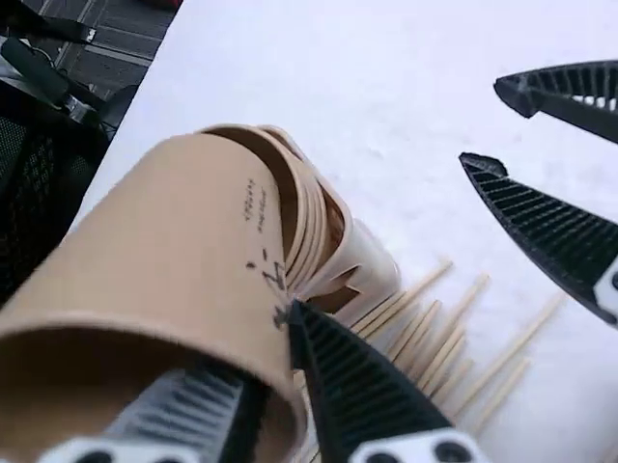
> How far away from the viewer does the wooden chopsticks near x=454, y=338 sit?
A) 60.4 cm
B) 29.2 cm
B
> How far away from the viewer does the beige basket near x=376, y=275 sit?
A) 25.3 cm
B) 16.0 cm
A
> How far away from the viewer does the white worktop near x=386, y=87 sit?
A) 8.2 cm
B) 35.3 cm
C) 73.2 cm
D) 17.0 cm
B
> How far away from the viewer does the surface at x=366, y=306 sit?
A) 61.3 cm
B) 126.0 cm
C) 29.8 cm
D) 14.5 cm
C
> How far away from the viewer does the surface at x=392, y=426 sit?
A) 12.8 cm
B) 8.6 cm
B
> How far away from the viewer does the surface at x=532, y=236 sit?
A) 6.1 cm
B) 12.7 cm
B
